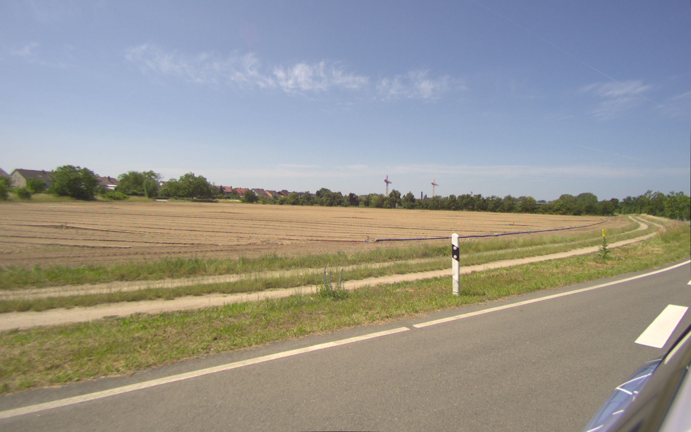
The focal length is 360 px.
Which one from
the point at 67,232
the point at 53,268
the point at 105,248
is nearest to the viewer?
the point at 53,268

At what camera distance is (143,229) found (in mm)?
21845

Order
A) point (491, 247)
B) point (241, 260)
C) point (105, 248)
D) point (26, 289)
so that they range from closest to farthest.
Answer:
point (26, 289), point (241, 260), point (105, 248), point (491, 247)

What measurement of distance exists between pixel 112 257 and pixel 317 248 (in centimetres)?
684

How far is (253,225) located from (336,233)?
7135 millimetres

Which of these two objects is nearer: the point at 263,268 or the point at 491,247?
the point at 263,268

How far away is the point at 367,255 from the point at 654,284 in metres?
7.40

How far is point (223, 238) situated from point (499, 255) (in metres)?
12.1

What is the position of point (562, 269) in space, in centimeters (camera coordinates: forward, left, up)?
(959, -595, -149)

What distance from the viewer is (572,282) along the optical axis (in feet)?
26.2

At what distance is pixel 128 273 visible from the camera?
845 cm

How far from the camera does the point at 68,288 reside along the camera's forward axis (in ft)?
24.7

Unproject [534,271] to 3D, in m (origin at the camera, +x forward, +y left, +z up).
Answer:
(9.12, -4.94, -1.48)

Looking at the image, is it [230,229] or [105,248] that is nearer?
[105,248]

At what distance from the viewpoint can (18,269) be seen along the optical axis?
309 inches

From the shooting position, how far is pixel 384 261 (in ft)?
33.6

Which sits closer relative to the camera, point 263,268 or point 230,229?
point 263,268

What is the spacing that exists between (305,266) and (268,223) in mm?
20686

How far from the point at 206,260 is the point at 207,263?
248 millimetres

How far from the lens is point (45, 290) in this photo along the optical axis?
7.36 m

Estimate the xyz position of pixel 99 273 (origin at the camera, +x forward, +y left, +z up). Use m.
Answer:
(8.38, 5.66, -1.40)

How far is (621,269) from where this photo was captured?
976cm

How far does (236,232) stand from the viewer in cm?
2154
